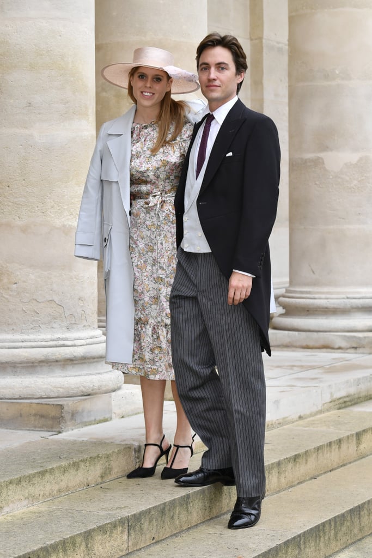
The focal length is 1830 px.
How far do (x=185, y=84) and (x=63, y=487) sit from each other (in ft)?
7.35

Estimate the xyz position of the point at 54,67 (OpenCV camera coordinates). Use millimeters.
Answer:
(-827, -1324, 11473)

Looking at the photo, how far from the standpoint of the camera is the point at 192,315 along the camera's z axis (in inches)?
358

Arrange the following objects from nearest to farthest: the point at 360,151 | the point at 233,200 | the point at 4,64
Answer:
1. the point at 233,200
2. the point at 4,64
3. the point at 360,151

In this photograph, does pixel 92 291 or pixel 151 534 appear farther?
pixel 92 291

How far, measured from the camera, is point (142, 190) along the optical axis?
965 centimetres

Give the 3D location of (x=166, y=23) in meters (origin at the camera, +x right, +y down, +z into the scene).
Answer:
(-0.16, -2.04, 14.60)

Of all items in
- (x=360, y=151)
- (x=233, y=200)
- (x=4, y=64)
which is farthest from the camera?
(x=360, y=151)

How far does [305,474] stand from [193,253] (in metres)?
2.75

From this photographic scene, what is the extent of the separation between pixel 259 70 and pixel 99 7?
9961mm

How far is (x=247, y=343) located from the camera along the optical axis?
886cm

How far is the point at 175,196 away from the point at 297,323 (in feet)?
32.9

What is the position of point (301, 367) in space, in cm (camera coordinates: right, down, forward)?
(105, 80, 1658)

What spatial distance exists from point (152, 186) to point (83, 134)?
214 centimetres

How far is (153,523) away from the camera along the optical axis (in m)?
8.94

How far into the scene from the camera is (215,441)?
30.4ft

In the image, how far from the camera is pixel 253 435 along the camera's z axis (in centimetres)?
886

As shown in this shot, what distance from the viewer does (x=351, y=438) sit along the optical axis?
1254 centimetres

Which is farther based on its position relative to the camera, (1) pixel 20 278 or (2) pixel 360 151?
(2) pixel 360 151

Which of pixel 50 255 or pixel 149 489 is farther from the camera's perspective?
pixel 50 255

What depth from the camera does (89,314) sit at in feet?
38.9

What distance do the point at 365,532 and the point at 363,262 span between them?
359 inches

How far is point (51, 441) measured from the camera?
412 inches
